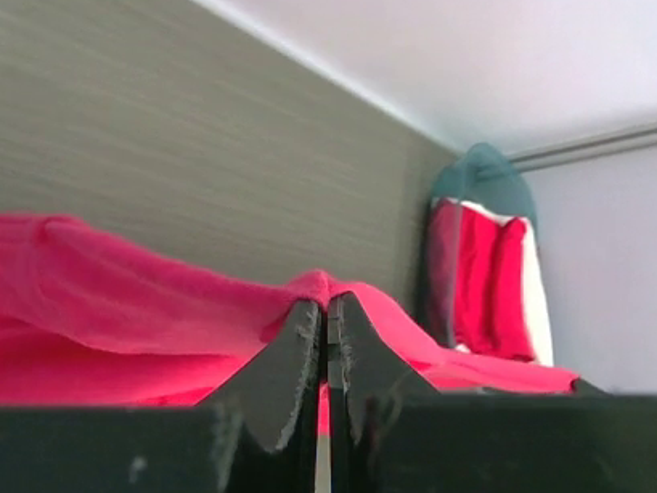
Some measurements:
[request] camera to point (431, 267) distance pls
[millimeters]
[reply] 892
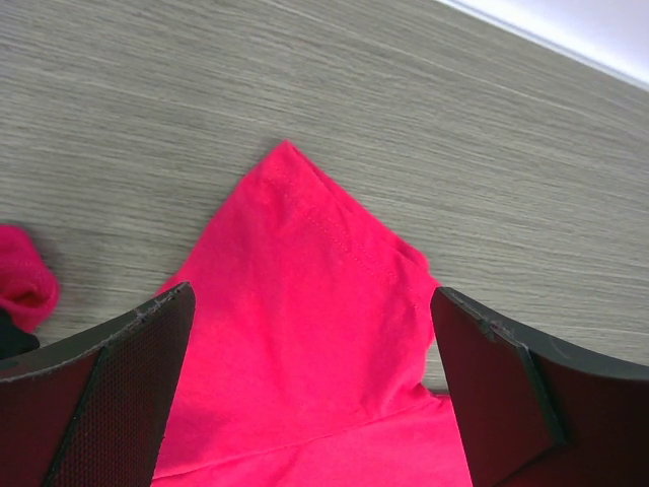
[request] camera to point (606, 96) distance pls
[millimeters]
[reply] 311
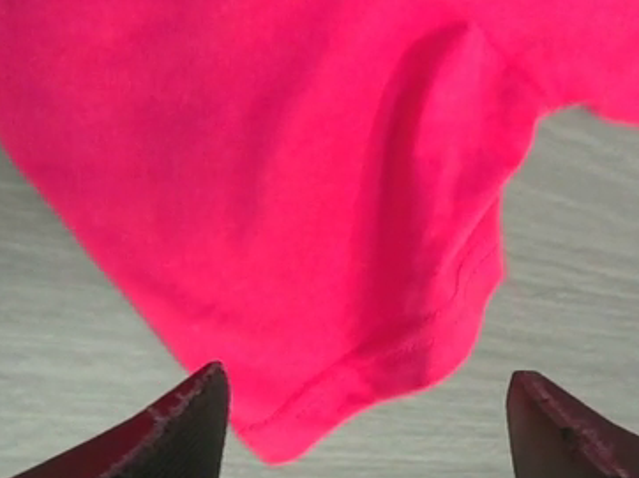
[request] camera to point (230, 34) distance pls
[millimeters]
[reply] 202
